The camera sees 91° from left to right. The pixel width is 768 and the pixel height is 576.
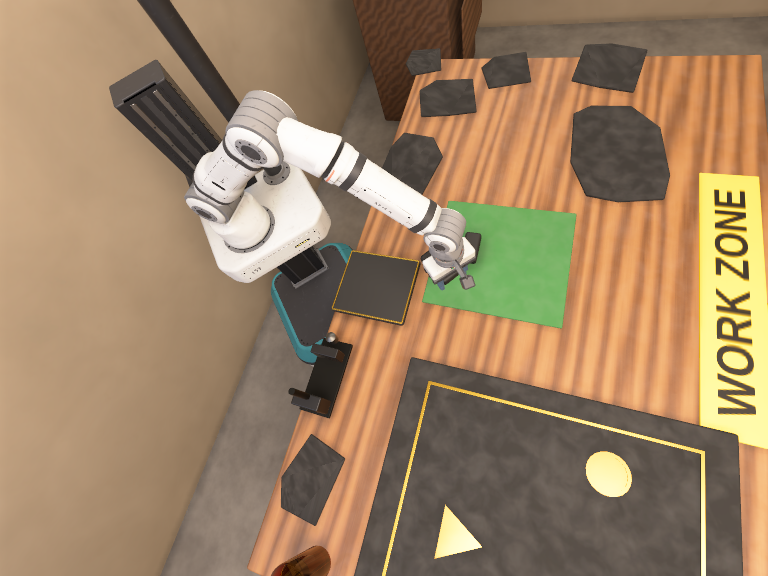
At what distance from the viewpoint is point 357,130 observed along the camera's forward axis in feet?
7.947

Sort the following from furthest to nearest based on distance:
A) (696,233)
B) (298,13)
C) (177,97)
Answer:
(298,13) → (696,233) → (177,97)

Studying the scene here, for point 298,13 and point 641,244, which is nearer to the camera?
point 641,244

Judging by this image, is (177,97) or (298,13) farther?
(298,13)

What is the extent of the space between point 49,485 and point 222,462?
710mm

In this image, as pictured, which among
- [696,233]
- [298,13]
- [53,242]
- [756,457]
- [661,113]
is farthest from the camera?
[298,13]

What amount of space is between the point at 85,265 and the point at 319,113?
149.8cm

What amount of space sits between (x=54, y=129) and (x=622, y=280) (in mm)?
1521

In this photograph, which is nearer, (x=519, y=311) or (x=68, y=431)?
(x=519, y=311)

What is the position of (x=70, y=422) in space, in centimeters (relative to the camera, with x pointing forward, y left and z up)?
(116.2, 96.3, -41.3)

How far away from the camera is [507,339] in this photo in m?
0.960

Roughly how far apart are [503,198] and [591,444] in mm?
684

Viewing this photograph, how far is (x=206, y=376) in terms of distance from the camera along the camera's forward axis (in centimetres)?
168.1

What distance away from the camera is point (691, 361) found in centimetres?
85.1

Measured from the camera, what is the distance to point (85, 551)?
4.207ft

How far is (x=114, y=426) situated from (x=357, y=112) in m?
2.153

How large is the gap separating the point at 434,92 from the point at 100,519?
190.1 centimetres

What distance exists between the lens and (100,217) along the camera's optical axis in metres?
1.140

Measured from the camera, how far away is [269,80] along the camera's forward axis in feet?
5.686

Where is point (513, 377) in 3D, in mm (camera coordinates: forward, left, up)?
(921, -315, -218)

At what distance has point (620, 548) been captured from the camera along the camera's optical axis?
0.741m

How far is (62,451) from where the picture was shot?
3.787ft

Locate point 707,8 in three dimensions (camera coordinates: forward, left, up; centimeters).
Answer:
(211.7, -181.1, 156.4)
